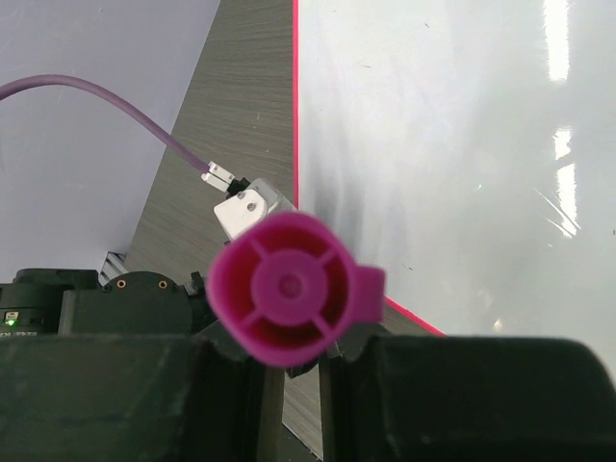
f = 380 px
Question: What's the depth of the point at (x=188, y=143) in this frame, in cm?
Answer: 66.5 cm

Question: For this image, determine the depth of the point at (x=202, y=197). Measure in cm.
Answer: 60.2 cm

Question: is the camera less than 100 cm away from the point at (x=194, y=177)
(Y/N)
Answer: Y

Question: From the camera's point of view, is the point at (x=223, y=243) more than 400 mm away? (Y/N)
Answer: Y

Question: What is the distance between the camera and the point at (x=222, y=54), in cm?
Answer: 65.7 cm

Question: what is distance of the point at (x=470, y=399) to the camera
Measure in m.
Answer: 0.031 m

